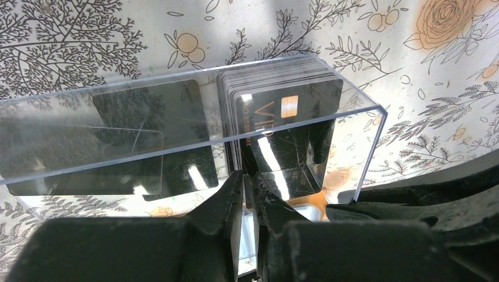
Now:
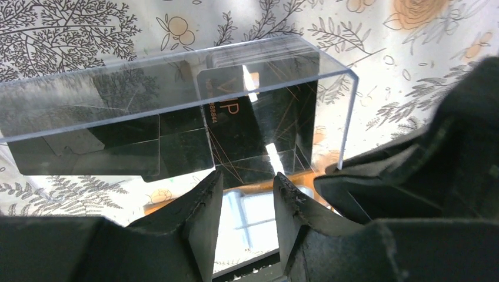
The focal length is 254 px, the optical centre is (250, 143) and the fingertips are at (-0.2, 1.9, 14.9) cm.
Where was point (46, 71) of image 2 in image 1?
[40, 89]
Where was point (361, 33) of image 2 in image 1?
[379, 53]
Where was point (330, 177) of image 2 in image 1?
[347, 210]
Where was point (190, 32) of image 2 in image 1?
[201, 49]
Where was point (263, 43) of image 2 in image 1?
[278, 62]
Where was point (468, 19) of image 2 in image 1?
[488, 39]
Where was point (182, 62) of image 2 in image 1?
[190, 81]
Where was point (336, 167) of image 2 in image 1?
[353, 199]
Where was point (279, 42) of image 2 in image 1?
[296, 63]
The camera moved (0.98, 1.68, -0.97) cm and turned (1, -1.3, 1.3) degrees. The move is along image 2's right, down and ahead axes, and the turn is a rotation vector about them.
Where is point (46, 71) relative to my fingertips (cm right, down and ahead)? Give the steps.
Match in image 1: (40, 89)
Lens distortion: small
Without the rotation = (40, 89) rotated by (-1, 1.3, -1.3) degrees = (49, 99)
Parallax in y = 99 - 71 = 28 px
Pixels from centre = 99 - 143 = -44 px
Depth = (focal length × move down - pixels from centre × move ahead) / parallax = (254 × 1.68 - (-44) × (-0.97)) / 28 = (426.72 - 42.68) / 28 = 384.04 / 28 = 13.7 cm
Right of the camera ≈ -11.2 cm
Down from the camera ≈ -4.0 cm
Offset = (right, down, depth) - fingertips = (-11.2, -4.0, 13.7) - (-0.2, 1.9, 14.9) = (-11.0, -5.9, -1.2) cm
Would the fingertips close on that exact spot? no
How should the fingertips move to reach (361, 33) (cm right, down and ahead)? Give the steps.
Match in image 1: (379, 53)
Lens distortion: small
Without the rotation = (379, 53) rotated by (-1, 1.3, -1.3) degrees = (383, 54)
Parallax in x = 383 - 361 = 22 px
Pixels from centre = 383 - 250 = 133 px
Depth = (focal length × move right - pixels from centre × move ahead) / parallax = (254 × 0.98 - 133 × (-0.97)) / 22 = (248.92 - (-129.01)) / 22 = 377.93 / 22 = 17.2 cm
Right of the camera = (x - centre x) × depth / focal length = (361 - 250) × 17.2 / 254 = 7.5 cm
Down from the camera = (y - centre y) × depth / focal length = (33 - 143) × 17.2 / 254 = -7.4 cm
Offset = (right, down, depth) - fingertips = (7.5, -7.4, 17.2) - (-0.2, 1.9, 14.9) = (7.7, -9.3, 2.3) cm
Would the fingertips close on that exact spot? no
